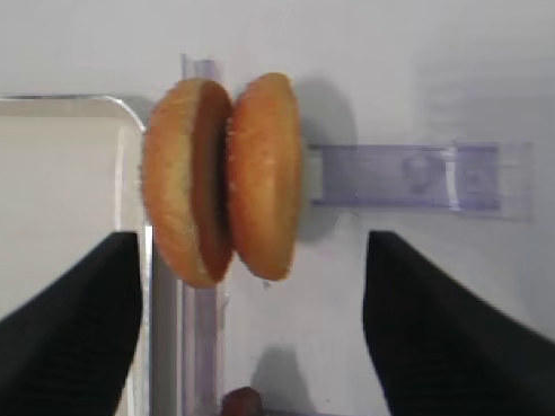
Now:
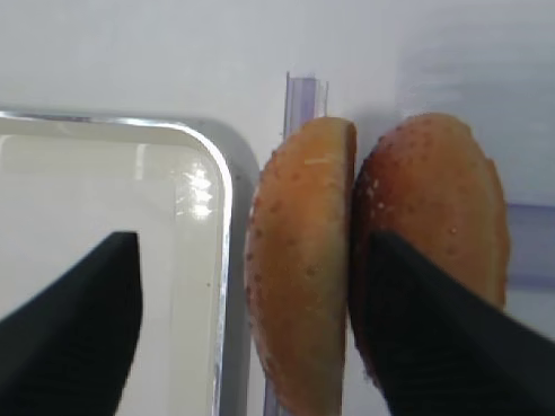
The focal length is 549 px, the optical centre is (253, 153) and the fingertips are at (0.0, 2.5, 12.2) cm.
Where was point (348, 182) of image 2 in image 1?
[197, 113]
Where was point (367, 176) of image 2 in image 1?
[228, 119]
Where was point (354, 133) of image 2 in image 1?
[223, 92]
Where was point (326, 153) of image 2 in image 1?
[186, 96]
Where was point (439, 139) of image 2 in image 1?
[264, 87]
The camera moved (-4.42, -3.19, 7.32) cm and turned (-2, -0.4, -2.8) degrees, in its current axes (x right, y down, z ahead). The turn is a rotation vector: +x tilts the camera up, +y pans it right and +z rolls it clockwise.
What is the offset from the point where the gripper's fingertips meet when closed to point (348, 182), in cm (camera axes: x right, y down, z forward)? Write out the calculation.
Same point in image 1: (197, 113)
Lens distortion: small
Without the rotation = (197, 113) rotated by (2, 0.4, 2.8) degrees = (203, 91)
Shift in x = 203 - 348 = -145 px
Pixels from centre = 203 - 253 = -50 px
Depth = (focal length * move right - pixels from centre * move ahead) / shift = (549 * (-4.42) - (-50) * 7.32) / (-145) = (-2426.58 - (-366)) / (-145) = -2060.58 / (-145) = 14.2 cm
Right of the camera = (x - centre x) * depth / focal length = (348 - 253) * 14.2 / 549 = 2.5 cm
Down from the camera = (y - centre y) * depth / focal length = (182 - 153) * 14.2 / 549 = 0.8 cm
From the fingertips = (right, down, depth) - fingertips = (2.5, 0.8, 14.2) - (0.0, 2.5, 12.2) = (2.5, -1.7, 2.0) cm
Between the fingers? no
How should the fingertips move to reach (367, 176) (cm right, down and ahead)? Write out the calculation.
Same point in image 1: (228, 119)
Lens distortion: small
Without the rotation = (228, 119) rotated by (2, 0.4, 2.8) degrees = (234, 99)
Shift in x = 234 - 367 = -133 px
Pixels from centre = 234 - 253 = -19 px
Depth = (focal length * move right - pixels from centre * move ahead) / shift = (549 * (-4.42) - (-19) * 7.32) / (-133) = (-2426.58 - (-139.08)) / (-133) = -2287.5 / (-133) = 17.2 cm
Right of the camera = (x - centre x) * depth / focal length = (367 - 253) * 17.2 / 549 = 3.6 cm
Down from the camera = (y - centre y) * depth / focal length = (176 - 153) * 17.2 / 549 = 0.7 cm
From the fingertips = (right, down, depth) - fingertips = (3.6, 0.7, 17.2) - (0.0, 2.5, 12.2) = (3.6, -1.8, 5.0) cm
Between the fingers? no
